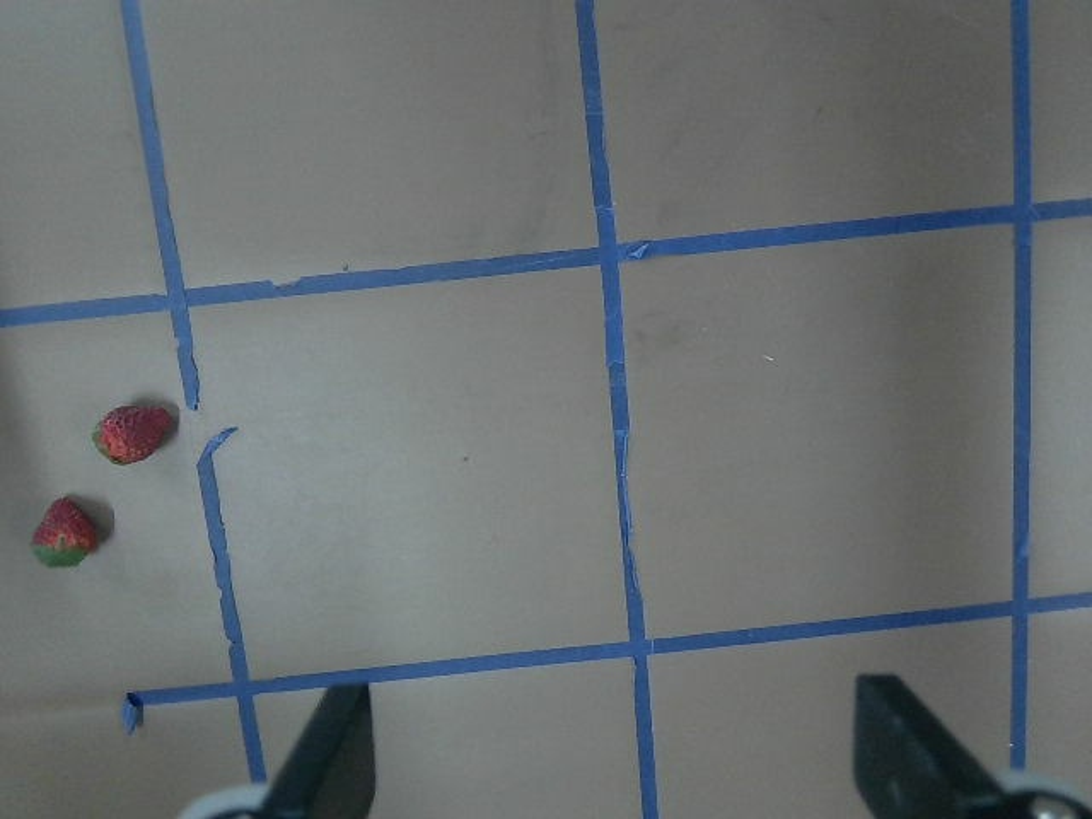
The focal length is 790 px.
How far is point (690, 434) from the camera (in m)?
0.47
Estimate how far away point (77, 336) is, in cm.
44.8
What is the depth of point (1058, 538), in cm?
48.0
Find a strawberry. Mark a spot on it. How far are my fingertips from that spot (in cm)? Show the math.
Where the fingertips would meet: at (609, 697), depth ≈ 16.0 cm
Strawberry: at (127, 435), depth ≈ 43.2 cm
Forward = object depth - fingertip depth = 43.2 - 16.0 = 27.2 cm
Right of the fingertips ≈ -24.2 cm
Down from the fingertips ≈ -4.5 cm
Distance = sqrt(forward^2 + right^2 + down^2) = sqrt(27.2^2 + (-24.2)^2 + (-4.5)^2) = 36.7 cm
